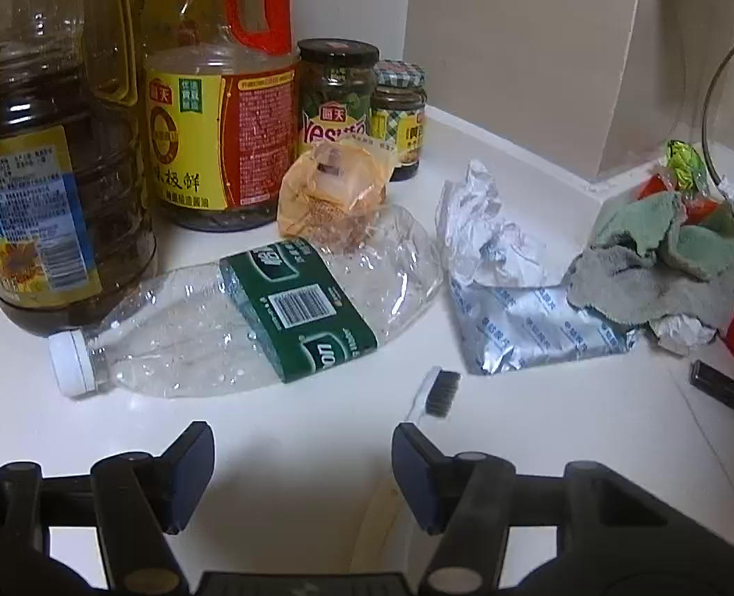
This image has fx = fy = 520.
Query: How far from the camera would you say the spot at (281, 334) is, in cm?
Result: Approximately 26.3 cm.
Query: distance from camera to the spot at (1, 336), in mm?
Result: About 258 mm from the camera.
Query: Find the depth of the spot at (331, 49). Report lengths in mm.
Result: That's 361 mm.
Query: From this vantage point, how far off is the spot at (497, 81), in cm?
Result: 41.1 cm, roughly.
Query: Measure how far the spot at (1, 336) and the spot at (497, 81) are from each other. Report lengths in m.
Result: Roughly 0.423 m.
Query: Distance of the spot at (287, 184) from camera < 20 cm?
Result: no
